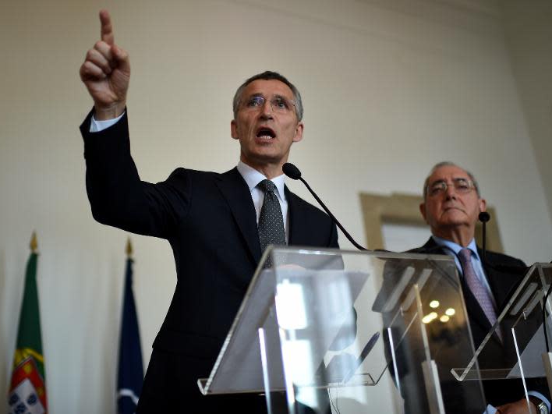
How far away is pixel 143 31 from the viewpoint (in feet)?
16.5

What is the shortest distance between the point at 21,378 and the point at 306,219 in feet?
6.75

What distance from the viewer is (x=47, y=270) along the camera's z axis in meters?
4.01

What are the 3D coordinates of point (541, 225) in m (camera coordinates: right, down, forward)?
(2.32, 0.16, 6.00)

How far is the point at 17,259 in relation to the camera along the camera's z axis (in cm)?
396

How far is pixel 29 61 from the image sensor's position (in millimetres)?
4550

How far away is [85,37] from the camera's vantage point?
480 centimetres

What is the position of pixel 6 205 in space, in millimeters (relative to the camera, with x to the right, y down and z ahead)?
(-1617, -9, 4078)

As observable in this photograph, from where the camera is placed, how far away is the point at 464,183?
11.6 feet

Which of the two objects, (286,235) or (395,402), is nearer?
(395,402)

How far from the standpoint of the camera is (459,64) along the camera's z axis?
6464 mm

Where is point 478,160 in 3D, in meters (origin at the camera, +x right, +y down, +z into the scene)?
(1.77, -0.41, 6.01)

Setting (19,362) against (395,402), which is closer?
(395,402)

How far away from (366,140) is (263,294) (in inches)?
172

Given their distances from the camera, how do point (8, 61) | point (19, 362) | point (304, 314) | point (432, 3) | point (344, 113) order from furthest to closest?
point (432, 3), point (344, 113), point (8, 61), point (19, 362), point (304, 314)

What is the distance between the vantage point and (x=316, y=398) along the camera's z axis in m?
1.31

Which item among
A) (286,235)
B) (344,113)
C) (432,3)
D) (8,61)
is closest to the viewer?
(286,235)

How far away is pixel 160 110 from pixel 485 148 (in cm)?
299

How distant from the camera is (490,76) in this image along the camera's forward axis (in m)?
6.54

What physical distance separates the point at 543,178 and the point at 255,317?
17.9ft

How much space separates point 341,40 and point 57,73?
98.8 inches

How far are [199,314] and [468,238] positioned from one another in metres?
1.92

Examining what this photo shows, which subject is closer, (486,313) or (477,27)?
(486,313)
